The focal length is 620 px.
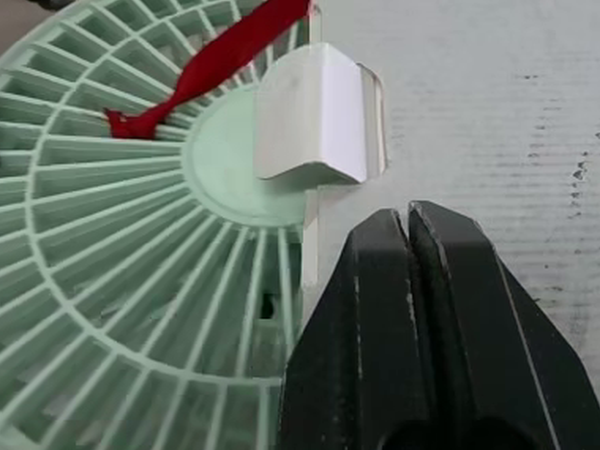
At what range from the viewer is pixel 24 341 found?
0.354 ft

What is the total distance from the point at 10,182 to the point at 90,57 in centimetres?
3.8

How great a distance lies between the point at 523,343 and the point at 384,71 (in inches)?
2.85

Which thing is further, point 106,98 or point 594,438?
point 106,98

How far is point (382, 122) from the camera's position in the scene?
116mm

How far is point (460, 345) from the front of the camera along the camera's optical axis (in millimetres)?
63

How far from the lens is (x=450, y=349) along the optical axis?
0.064 metres

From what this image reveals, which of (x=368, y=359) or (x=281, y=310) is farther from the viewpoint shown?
(x=281, y=310)

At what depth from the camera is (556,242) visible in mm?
101

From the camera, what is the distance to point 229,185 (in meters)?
0.117

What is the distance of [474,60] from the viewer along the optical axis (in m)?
0.123

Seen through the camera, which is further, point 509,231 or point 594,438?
point 509,231

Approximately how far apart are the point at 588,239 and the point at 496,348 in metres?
0.049

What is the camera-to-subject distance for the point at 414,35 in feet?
0.416

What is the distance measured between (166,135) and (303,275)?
0.049 m

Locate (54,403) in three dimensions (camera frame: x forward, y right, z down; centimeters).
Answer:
(10.9, -4.0, 2.9)

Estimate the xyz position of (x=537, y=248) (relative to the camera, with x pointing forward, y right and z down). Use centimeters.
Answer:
(10.1, 4.0, 0.4)

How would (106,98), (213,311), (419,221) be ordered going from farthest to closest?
(106,98) → (213,311) → (419,221)

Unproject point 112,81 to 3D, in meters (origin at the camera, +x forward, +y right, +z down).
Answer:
(0.141, -0.042, -0.032)

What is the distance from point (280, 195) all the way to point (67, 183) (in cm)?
4.2

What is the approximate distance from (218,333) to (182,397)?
0.039 ft

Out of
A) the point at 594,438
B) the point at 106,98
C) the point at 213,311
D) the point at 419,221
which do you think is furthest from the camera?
the point at 106,98

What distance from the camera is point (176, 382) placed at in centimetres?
10.5
